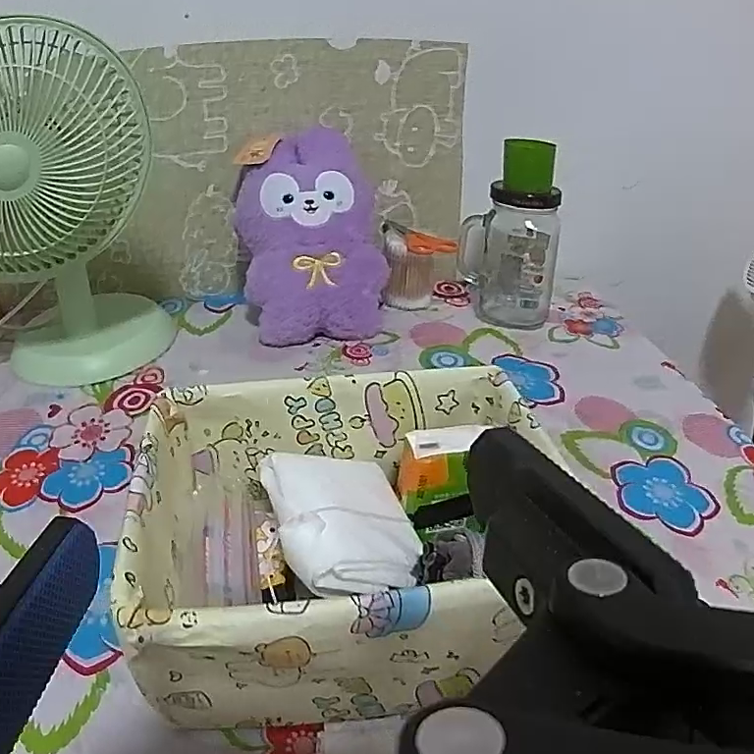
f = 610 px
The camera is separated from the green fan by thirty-nine centimetres.
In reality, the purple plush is fourteen centimetres wide.
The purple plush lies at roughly fifty-six centimetres from the camera.
